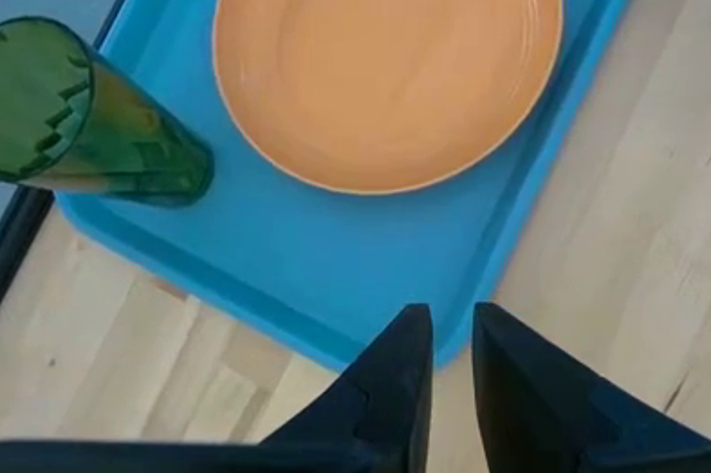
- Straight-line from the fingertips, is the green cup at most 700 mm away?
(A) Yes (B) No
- A
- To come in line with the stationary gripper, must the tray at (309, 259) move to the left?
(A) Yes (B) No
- B
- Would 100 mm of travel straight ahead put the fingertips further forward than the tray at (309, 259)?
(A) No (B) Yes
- A
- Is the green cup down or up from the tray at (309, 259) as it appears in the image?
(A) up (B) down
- A
